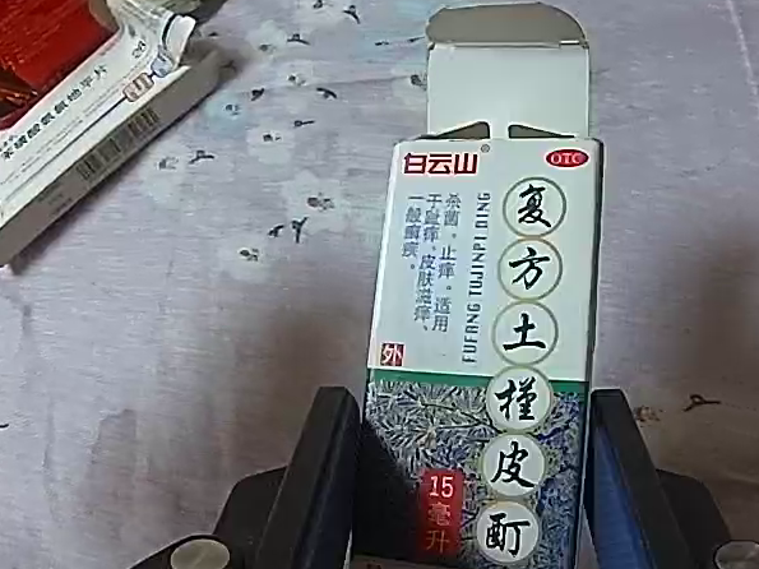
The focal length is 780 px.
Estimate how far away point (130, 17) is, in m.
0.28
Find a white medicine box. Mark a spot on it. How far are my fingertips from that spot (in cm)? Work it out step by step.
Where the fingertips would meet: pixel (469, 420), depth ≈ 12.9 cm
White medicine box: pixel (477, 345), depth ≈ 11.2 cm
Forward = object depth - fingertip depth = 11.2 - 12.9 = -1.7 cm
Right of the fingertips ≈ 0.1 cm
Down from the fingertips ≈ -1.6 cm
Distance = sqrt(forward^2 + right^2 + down^2) = sqrt((-1.7)^2 + 0.1^2 + (-1.6)^2) = 2.3 cm
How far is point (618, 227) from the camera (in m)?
0.22
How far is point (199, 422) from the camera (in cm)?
21.7
